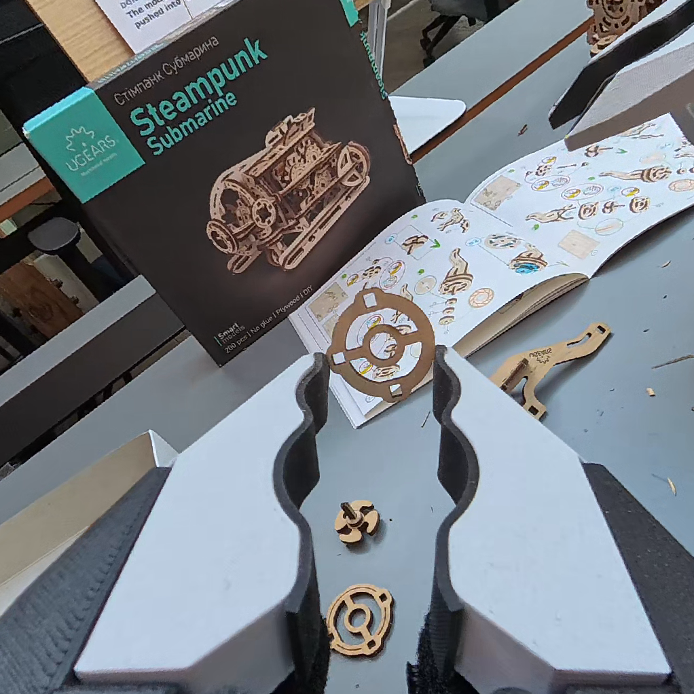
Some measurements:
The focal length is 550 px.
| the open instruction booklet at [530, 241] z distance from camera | 13.4 inches |
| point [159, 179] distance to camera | 13.1 inches |
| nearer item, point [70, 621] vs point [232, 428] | Point [70, 621] |
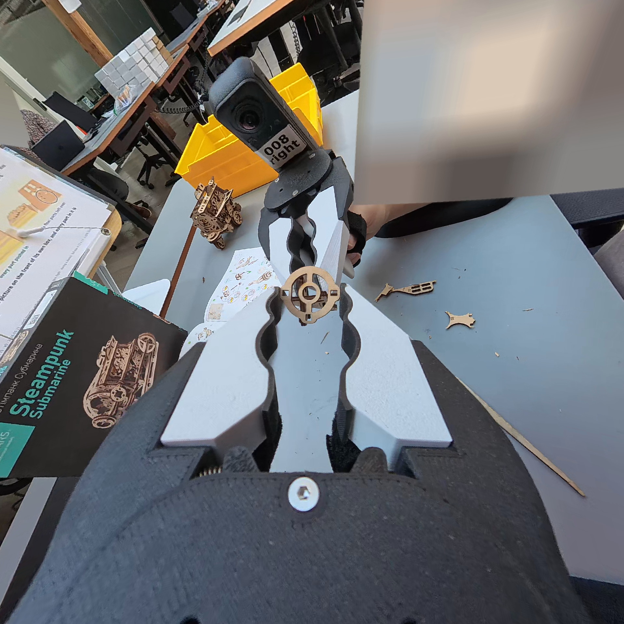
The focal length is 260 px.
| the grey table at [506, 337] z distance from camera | 9.5 inches |
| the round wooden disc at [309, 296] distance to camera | 5.6 inches |
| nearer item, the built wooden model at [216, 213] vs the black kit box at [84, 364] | The black kit box |
